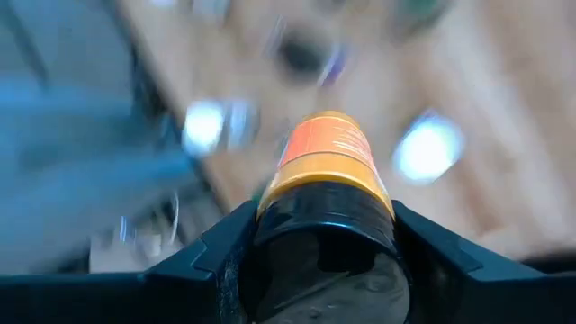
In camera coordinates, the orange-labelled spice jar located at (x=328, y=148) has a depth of 10.4 cm.
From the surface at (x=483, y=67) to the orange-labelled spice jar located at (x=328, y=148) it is 29.9 cm.
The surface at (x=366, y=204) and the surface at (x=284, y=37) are 35.5 cm apart.
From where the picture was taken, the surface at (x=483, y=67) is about 31.1 cm away.
